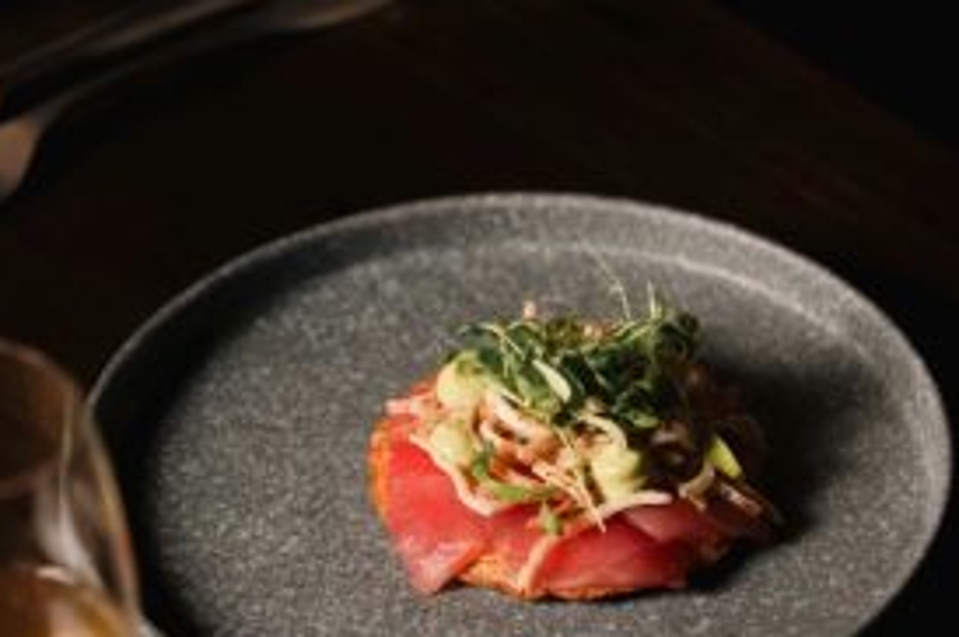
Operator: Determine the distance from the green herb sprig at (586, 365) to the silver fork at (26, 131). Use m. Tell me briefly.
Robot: Estimated: 0.23 m.
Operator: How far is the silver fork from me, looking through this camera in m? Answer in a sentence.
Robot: It's about 1.36 m away.
